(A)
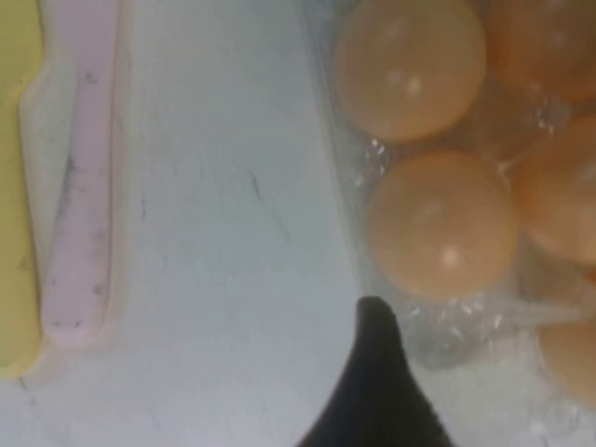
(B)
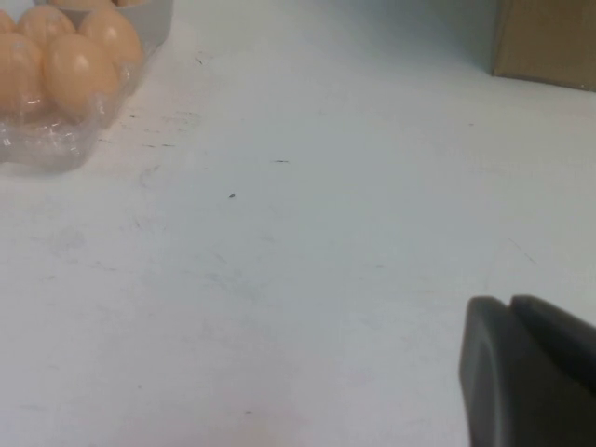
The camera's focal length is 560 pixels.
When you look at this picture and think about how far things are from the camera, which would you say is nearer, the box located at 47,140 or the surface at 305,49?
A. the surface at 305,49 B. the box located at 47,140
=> B.
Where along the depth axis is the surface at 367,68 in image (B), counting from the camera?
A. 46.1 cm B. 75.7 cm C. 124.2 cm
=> A.
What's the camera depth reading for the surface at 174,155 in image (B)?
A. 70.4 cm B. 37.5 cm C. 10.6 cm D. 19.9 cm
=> B.
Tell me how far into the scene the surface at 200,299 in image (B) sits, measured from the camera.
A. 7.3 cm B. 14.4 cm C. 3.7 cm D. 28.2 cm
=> D.
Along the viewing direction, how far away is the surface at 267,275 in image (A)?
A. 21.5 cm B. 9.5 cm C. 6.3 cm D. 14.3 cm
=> A.
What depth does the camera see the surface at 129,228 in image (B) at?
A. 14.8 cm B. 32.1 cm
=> B.
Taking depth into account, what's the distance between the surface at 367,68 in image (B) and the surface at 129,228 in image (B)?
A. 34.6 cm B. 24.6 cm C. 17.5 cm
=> B.
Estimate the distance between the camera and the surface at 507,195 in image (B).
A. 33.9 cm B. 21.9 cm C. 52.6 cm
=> A.
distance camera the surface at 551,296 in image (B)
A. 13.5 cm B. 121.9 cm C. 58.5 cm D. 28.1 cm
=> D.
